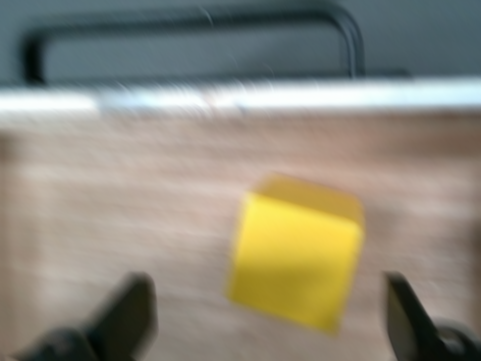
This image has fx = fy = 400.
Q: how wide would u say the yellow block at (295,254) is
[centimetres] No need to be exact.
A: 5
